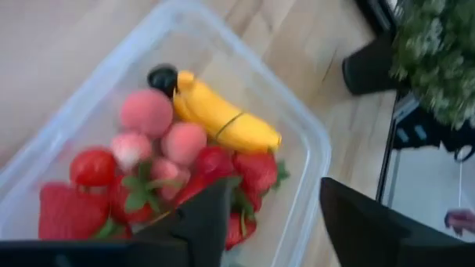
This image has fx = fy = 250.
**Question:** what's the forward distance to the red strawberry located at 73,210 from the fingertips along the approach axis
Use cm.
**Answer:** The red strawberry located at 73,210: 1.5 centimetres.

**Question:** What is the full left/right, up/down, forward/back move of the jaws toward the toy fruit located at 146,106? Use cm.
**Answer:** I'd say 7.8 centimetres to the left, 2.2 centimetres up and 6.4 centimetres forward.

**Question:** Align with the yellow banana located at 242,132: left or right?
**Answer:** I'm going with left.

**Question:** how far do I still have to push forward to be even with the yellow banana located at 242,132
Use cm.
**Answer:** Roughly 9.3 centimetres ahead of the tips.

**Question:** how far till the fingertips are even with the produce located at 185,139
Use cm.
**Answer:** The produce located at 185,139 is 6.8 centimetres ahead.

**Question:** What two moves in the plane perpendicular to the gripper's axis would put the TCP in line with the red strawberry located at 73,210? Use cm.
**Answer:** The alignment correction needed for the red strawberry located at 73,210 in the tool frame is 10.4 centimetres to the left and 2.3 centimetres down.

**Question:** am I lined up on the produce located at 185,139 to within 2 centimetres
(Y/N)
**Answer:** N

